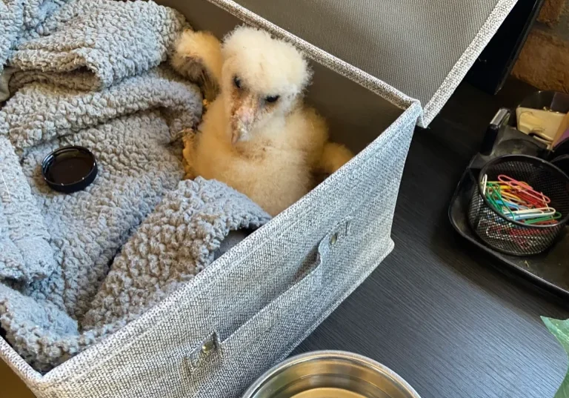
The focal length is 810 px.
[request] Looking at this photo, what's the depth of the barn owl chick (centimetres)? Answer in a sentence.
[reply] The camera sees the barn owl chick at a depth of 60.0 centimetres.
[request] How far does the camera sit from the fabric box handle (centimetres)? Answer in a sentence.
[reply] From the lens, the fabric box handle is about 54.0 centimetres away.
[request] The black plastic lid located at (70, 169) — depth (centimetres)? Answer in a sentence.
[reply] The photo places the black plastic lid located at (70, 169) at a depth of 66.2 centimetres.
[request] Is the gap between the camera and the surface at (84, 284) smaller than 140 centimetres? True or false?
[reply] true
